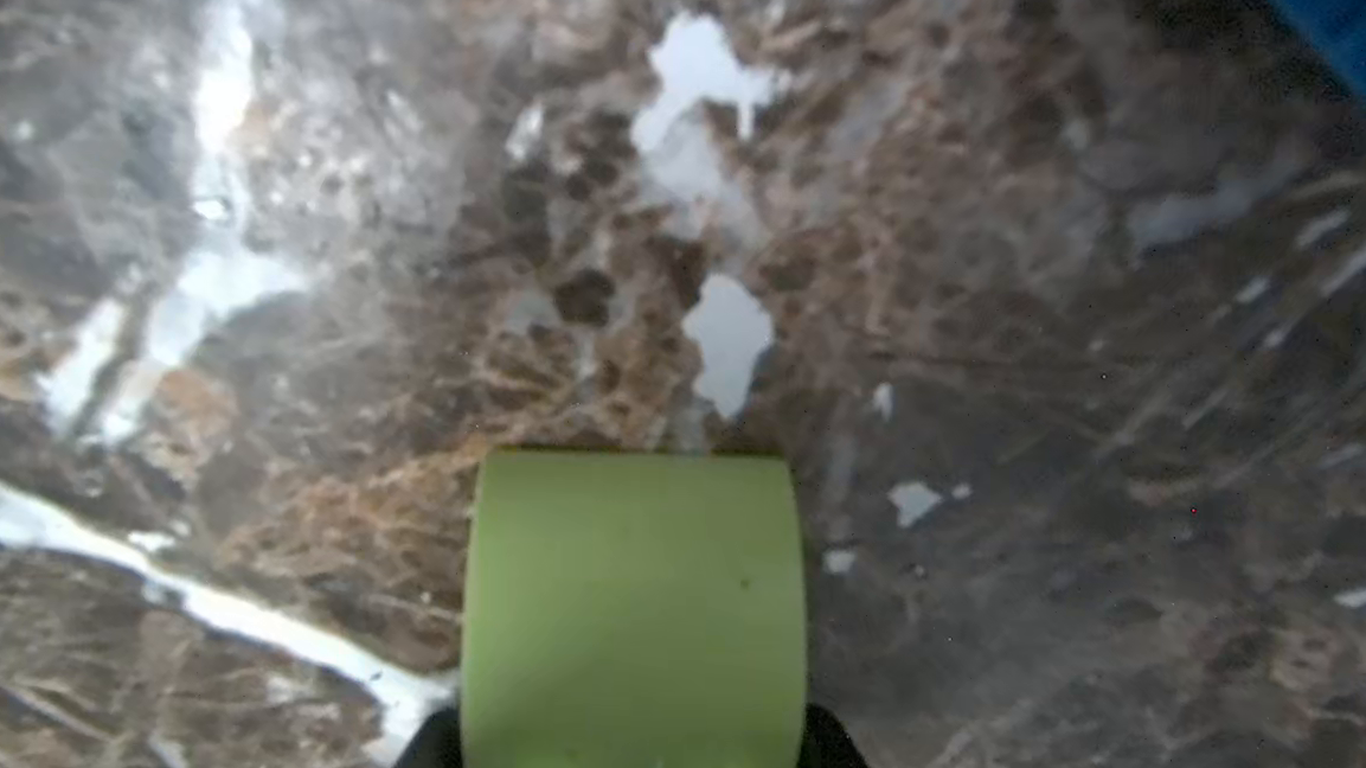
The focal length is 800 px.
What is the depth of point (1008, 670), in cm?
9.8
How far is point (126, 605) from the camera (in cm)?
9.3
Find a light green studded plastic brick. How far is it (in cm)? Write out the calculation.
Pixel: (634, 574)
Endpoints: (462, 708), (801, 718)
Apparent size = √((801 - 462)² + (718 - 708)²) = 339 px
Real size ≈ 3.1 cm
Depth = focal length · real size / apparent size = 800 · 3.1 / 339 = 7.3 cm
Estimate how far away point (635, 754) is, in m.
0.07
